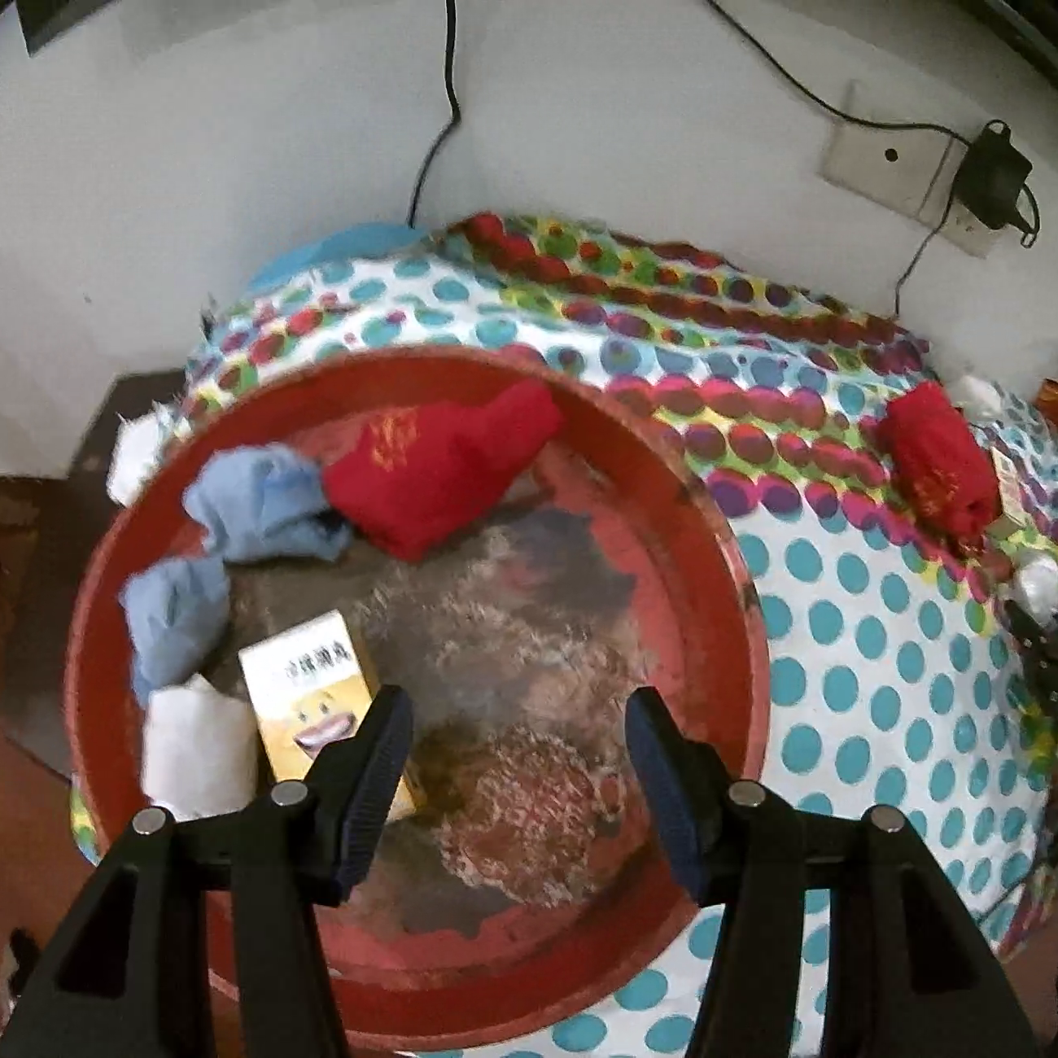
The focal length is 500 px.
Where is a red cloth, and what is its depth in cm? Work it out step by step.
Position in the image: (424, 472)
Edges: (351, 521), (546, 385)
Span in the image = sqrt((546 - 351)**2 + (521 - 385)**2) = 238 px
Physical span ~ 10.3 cm
Depth = focal length * physical span / span in the image = 500 * 10.3 / 238 = 21.6 cm
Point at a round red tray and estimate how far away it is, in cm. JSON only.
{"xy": [722, 670], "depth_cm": 19.9}
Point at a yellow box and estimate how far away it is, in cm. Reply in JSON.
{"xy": [311, 681], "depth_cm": 18.3}
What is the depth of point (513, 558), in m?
0.24
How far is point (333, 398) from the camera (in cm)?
25.7
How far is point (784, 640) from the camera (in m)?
0.22
